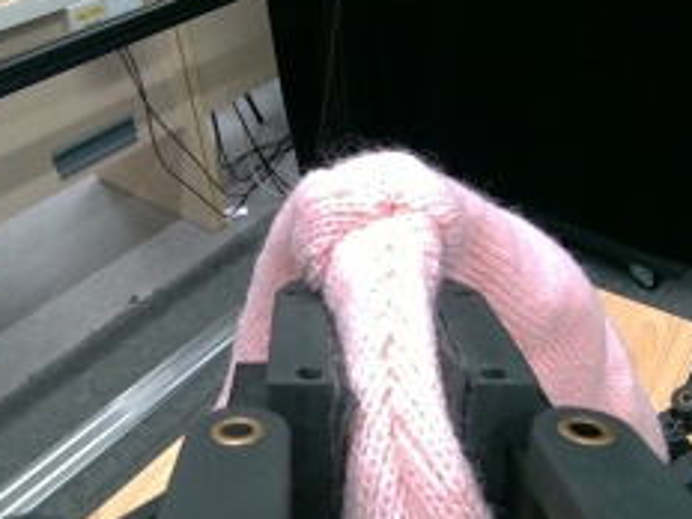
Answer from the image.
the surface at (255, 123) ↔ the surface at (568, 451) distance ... 2.28 m.
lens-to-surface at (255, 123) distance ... 2.27 m.
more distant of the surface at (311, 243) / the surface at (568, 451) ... The surface at (311, 243).
